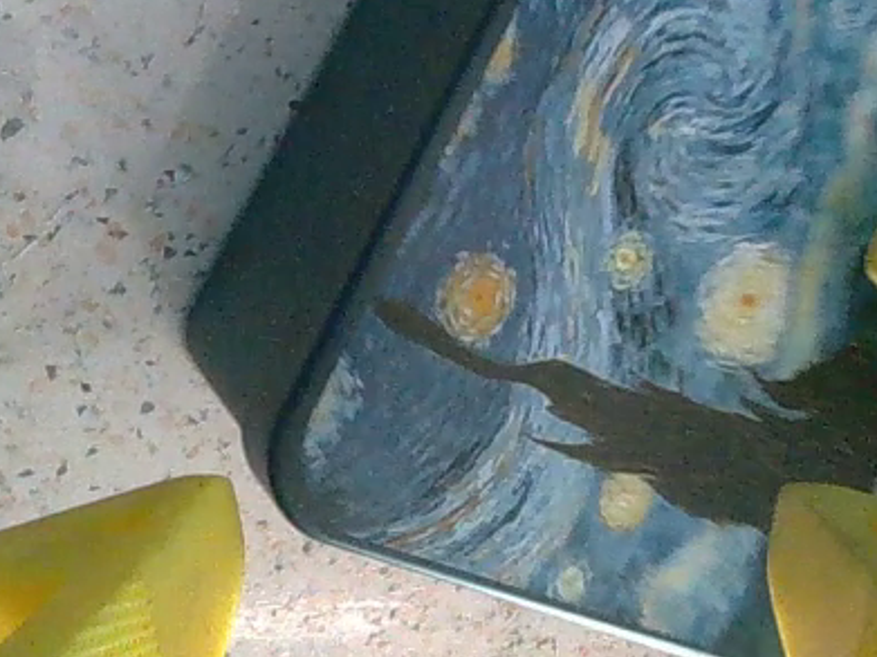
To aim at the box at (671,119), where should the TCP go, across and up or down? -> Translate 1.1 inches to the right and 0.8 inches up.
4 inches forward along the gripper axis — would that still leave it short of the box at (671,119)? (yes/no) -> No.
